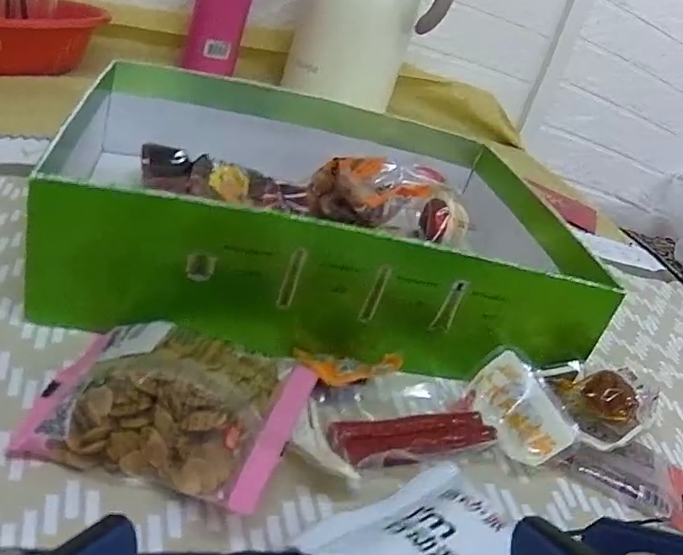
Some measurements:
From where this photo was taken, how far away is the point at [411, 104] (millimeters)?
822 mm
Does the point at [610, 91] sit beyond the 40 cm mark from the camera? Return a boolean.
True
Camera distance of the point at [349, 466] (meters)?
0.226 m
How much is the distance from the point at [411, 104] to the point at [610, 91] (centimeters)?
34.8 cm
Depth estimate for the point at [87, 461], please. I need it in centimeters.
18.9 cm
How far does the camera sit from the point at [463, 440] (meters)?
0.258 m
